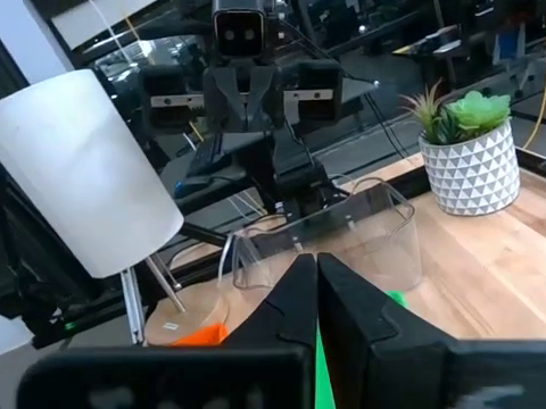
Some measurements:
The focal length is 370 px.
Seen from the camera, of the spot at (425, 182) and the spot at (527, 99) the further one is the spot at (527, 99).
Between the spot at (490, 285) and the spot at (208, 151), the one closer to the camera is the spot at (490, 285).
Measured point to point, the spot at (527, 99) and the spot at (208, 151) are 115.7 in apart.
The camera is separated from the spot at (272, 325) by 2.5 in.
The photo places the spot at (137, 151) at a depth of 19.9 in.
